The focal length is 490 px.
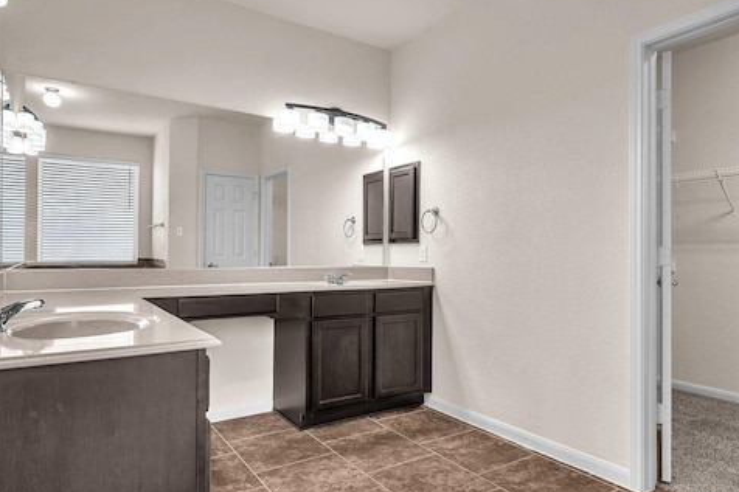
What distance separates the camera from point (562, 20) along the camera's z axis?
257cm

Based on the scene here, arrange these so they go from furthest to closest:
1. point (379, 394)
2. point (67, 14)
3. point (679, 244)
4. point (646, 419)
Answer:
point (679, 244)
point (379, 394)
point (67, 14)
point (646, 419)

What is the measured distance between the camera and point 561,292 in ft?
8.28

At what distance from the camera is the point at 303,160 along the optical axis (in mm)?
3411

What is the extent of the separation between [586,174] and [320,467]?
1.93 metres

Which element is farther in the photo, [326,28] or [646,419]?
[326,28]

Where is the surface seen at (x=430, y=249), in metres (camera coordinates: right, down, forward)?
(0.43, 0.03, 3.43)

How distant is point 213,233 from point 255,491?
1.52 meters

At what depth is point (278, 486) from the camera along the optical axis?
2.15m

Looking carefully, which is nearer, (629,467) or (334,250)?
(629,467)

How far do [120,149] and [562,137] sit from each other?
232cm

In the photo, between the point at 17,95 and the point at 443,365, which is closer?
the point at 17,95

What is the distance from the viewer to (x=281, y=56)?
333 cm

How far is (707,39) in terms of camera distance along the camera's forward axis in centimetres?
216

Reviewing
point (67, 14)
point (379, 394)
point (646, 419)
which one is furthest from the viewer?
point (379, 394)

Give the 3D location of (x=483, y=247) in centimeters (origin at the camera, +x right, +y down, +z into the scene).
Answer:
(70, 1, 300)

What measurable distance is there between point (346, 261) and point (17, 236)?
1.98 m

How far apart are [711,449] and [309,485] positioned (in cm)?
212

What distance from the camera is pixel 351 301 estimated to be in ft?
9.90

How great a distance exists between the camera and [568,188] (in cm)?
250

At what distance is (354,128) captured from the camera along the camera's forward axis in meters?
3.58

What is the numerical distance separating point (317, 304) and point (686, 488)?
2.01m

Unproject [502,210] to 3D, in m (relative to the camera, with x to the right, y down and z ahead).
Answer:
(0.77, -0.20, 2.88)
